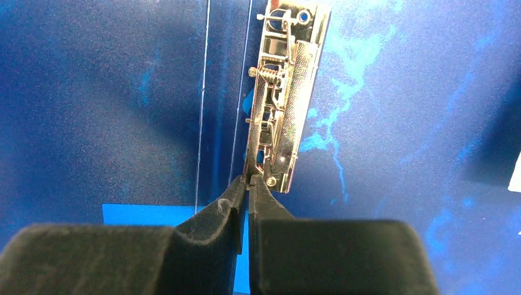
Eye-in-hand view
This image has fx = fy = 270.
Would a 6cm advance of the TCP along its approach vector fall short of the metal clip?
Answer: No.
Relative to the TCP, is the metal clip off to the right?
Answer: Yes.
